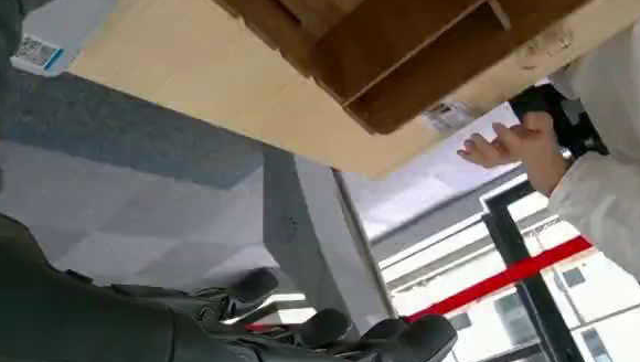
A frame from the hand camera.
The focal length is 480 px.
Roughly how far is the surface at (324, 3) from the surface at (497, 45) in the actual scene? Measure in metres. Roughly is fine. 0.10
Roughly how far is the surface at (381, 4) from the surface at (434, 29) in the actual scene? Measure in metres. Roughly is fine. 0.04
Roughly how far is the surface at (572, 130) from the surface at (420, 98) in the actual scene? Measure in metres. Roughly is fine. 0.93
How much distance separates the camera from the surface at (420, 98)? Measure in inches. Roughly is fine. 11
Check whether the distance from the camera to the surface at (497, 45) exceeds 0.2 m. Yes.
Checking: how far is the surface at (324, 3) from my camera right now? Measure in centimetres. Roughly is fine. 29
